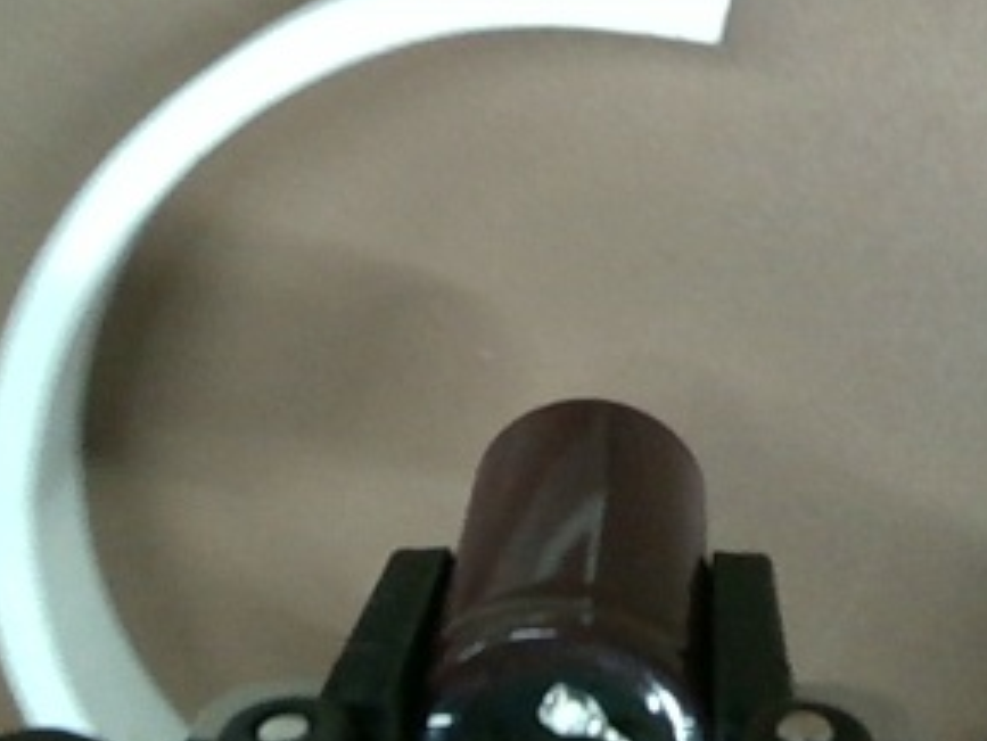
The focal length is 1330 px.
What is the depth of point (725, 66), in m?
0.21
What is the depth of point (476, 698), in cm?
12.3
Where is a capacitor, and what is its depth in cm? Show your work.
Position in the image: (561, 729)
Edge pixels: (442, 633), (694, 633)
Span in the image = 694 − 442 = 252 px
Real span ≈ 2.5 cm
Depth = focal length × real span ÷ span in the image = 1330 × 2.5 ÷ 252 = 13.2 cm
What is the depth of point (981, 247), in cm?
22.1
